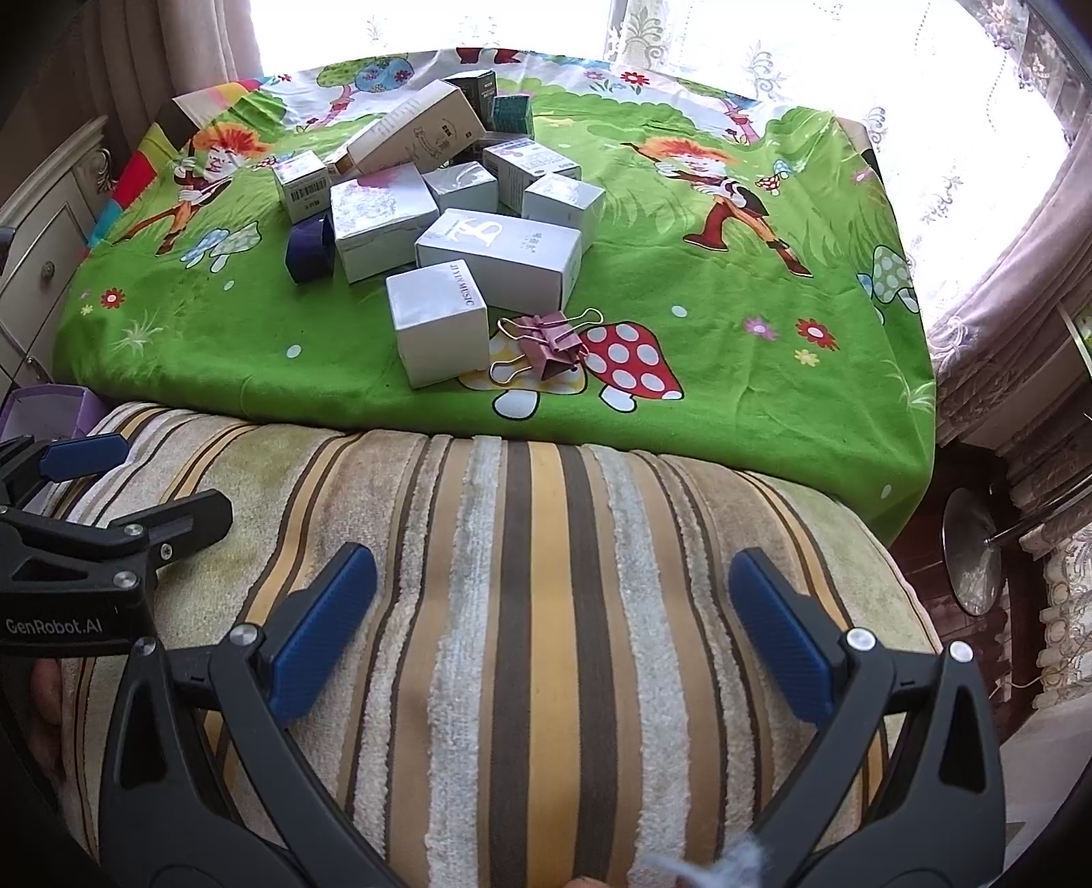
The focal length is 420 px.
Before I pick it up, is the white block seen at (x=437, y=307) wider than 2.5cm?
=> Yes.
What is the distance between the camera and the white block seen at (x=437, y=307)? (Unit: cm) A rough figure will do. Reply in plain English.
=> Approximately 17cm.
